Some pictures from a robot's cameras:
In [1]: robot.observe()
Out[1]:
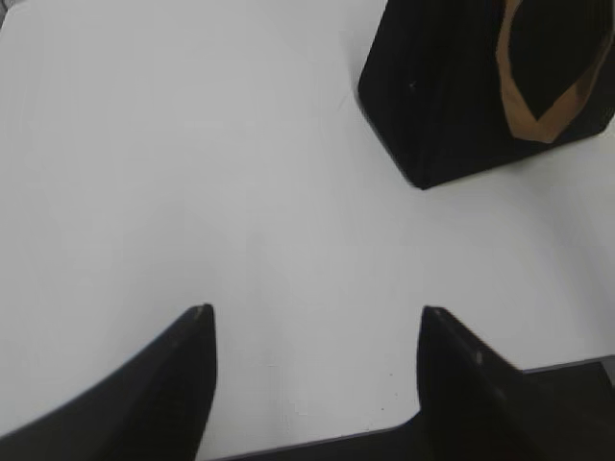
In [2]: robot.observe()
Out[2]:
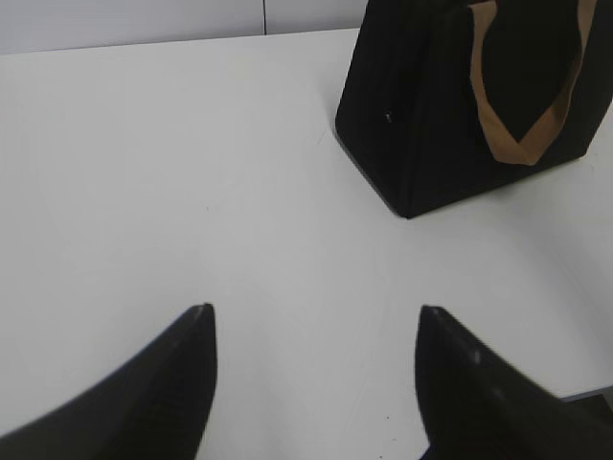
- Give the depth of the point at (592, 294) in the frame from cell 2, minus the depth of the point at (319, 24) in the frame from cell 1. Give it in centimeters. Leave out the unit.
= -22.2
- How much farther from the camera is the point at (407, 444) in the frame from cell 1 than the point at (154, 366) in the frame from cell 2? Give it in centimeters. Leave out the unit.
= 26.2
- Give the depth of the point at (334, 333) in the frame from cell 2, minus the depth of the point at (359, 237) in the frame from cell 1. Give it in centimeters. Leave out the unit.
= -6.8
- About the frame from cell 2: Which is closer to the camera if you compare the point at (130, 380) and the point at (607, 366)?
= point at (130, 380)
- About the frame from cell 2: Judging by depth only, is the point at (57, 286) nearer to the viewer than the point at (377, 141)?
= yep
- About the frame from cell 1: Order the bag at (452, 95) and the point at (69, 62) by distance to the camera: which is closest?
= bag at (452, 95)
